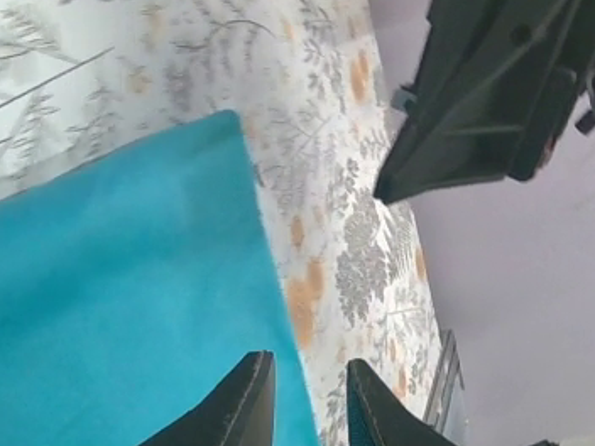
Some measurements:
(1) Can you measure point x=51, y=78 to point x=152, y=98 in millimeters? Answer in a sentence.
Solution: Measured point to point, point x=51, y=78 and point x=152, y=98 are 64 millimetres apart.
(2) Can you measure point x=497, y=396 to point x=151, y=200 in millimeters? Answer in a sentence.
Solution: Measured point to point, point x=497, y=396 and point x=151, y=200 are 741 millimetres apart.
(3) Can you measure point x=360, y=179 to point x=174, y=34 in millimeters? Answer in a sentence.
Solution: Measured point to point, point x=360, y=179 and point x=174, y=34 are 286 millimetres apart.
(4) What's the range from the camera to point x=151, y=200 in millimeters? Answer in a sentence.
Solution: Point x=151, y=200 sits 260 millimetres from the camera.
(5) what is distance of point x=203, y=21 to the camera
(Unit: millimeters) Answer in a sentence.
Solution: Point x=203, y=21 is at a depth of 369 millimetres.
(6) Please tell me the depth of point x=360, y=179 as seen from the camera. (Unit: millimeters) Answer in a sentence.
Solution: In camera coordinates, point x=360, y=179 has a depth of 593 millimetres.
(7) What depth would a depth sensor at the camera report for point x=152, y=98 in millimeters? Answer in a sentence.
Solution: Point x=152, y=98 lies at roughly 310 millimetres from the camera.
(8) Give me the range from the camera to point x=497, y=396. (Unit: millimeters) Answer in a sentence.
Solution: From the viewpoint of this photo, point x=497, y=396 is 877 millimetres away.
